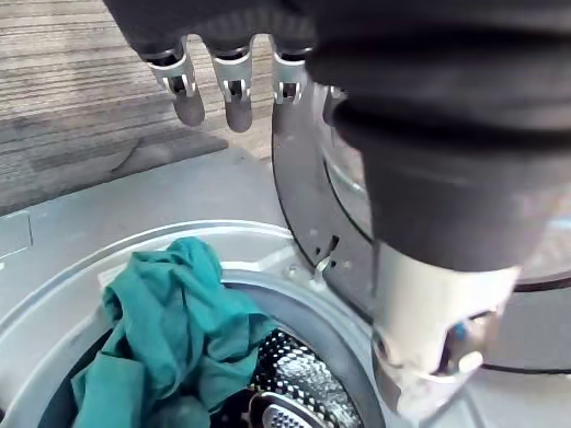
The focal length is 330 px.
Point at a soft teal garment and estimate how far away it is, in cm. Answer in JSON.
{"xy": [179, 351], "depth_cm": 32.6}
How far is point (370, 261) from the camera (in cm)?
30.0
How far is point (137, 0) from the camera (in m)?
0.074
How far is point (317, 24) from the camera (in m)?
0.061
